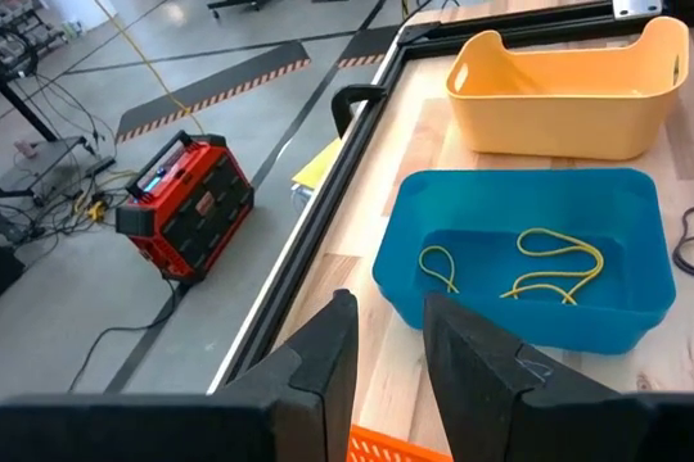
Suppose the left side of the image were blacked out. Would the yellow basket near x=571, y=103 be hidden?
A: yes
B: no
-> B: no
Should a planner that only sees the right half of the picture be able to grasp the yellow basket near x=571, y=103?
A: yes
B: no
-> A: yes
